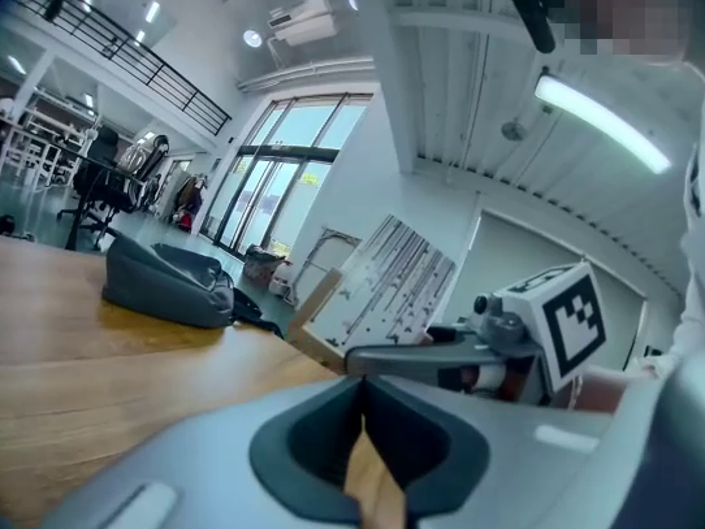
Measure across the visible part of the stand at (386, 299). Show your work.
Physical span ~ 7.8 cm
Edge pixels: (348, 273), (427, 326)
Span in the image = sqrt((427 - 348)**2 + (326 - 273)**2) = 95 px
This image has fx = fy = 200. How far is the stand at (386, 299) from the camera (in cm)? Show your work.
Distance = focal length * physical span / span in the image = 200 * 7.8 / 95 = 16.4 cm
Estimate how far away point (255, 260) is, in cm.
270.4
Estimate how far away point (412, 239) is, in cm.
17.1
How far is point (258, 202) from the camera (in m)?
3.660
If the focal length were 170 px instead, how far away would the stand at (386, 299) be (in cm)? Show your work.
Distance = focal length * physical span / span in the image = 170 * 7.8 / 95 = 14.0 cm
